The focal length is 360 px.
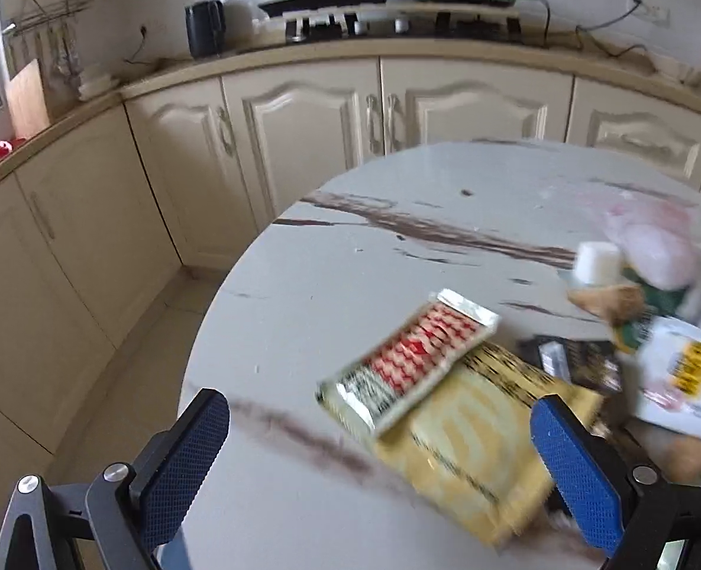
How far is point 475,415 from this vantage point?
0.474 ft

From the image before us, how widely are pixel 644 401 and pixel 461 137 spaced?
29.01 inches

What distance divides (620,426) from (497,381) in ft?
0.210

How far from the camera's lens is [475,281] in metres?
0.211

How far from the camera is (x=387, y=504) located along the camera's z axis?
0.406 ft

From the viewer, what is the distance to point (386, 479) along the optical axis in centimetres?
13.2

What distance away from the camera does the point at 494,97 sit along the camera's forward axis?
672 mm

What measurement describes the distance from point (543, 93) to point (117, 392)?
4.628 feet

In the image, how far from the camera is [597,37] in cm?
85.2

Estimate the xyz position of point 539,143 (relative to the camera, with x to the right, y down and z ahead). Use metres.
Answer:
(0.218, -0.168, 0.380)

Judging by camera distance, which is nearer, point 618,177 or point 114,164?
point 618,177

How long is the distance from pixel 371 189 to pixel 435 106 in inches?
21.16

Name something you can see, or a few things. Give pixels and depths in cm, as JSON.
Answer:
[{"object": "stove", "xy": [396, 21], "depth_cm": 71.1}, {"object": "gold pouch", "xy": [467, 459], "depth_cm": 13.2}, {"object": "red-and-white packet", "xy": [413, 358], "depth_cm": 17.0}]

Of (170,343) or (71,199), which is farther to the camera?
(170,343)

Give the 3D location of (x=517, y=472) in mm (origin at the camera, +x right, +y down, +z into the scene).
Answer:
(63, 73, 123)

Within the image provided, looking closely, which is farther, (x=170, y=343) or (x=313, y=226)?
(x=170, y=343)

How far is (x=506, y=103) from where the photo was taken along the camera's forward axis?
2.197 ft

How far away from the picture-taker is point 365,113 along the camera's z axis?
2.563 feet
